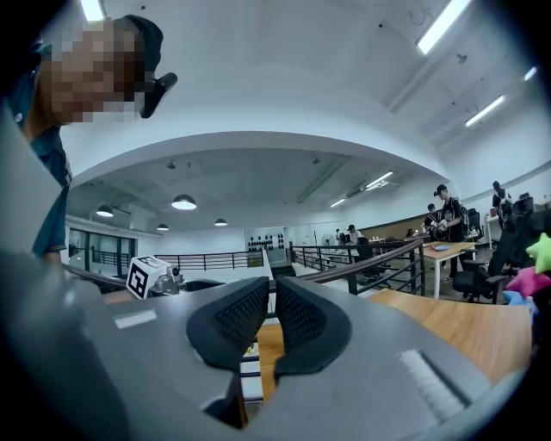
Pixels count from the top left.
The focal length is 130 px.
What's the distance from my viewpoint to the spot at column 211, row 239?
Approximately 602.4 cm.
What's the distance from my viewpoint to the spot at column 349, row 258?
Approximately 259.6 cm.
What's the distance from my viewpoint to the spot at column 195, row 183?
Approximately 433.7 cm.
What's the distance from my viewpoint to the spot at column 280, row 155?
Approximately 351.0 cm.
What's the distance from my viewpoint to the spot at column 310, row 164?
Approximately 407.7 cm.
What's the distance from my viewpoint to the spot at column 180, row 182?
Approximately 400.7 cm.
